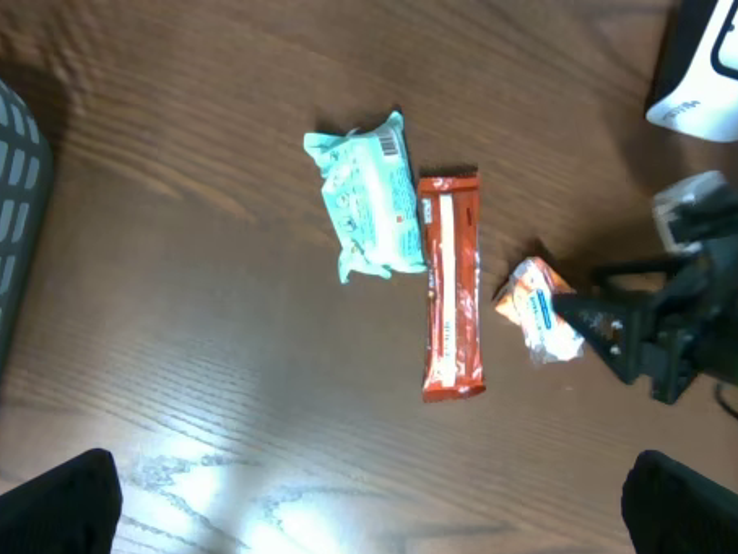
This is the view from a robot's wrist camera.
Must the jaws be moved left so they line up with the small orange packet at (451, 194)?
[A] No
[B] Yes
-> A
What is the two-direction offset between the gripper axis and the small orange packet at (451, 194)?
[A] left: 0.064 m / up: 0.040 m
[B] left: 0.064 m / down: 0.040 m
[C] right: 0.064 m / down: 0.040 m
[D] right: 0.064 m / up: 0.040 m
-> C
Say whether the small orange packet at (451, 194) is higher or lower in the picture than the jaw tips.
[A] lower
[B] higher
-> B
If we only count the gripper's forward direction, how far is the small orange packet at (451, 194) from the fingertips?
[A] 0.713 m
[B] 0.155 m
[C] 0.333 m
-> C
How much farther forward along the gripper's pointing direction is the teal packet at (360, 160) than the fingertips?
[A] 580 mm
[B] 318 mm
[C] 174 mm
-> B
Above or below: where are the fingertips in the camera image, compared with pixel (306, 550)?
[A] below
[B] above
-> B
